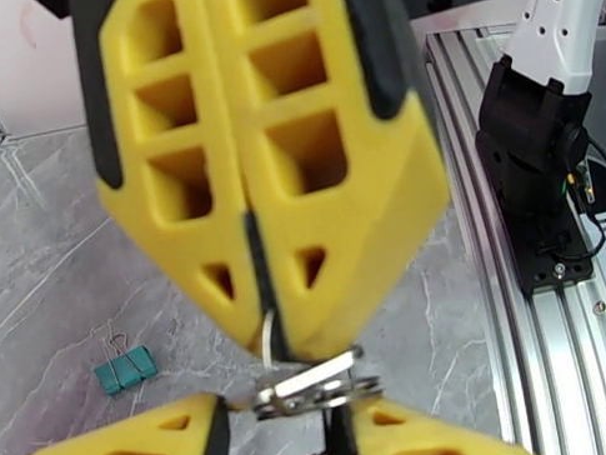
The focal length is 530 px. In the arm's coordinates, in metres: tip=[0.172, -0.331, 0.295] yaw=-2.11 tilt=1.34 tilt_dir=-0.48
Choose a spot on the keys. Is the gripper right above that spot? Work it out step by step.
Keys: pixel (310, 389)
Spot straight below the gripper: (298, 407)
Error right in the picture ≈ 0.006 m
Error up in the picture ≈ -0.007 m, after correcting for the viewing angle (in raw pixels, the point is above the landing spot)
Picture right, in the arm's axes = (cos(yaw), sin(yaw)) = (cos(-2.11), sin(-2.11)) = (-0.513, -0.858)
Picture up, in the arm's axes = (-sin(yaw), cos(yaw)) = (0.858, -0.513)
Move = error right * picture right + error up * picture up = 0.006 * (-0.513, -0.858) + (-0.007) * (0.858, -0.513) = (-0.009, -0.002) m
Goal = tip + move = (0.172, -0.331) + (-0.009, -0.002) = (0.163, -0.333) m
Distance to move = sqrt((-0.009)^2 + (-0.002)^2) = 0.009 m
Lined up (within 0.02 m)? 0.009 < 0.02, so yes
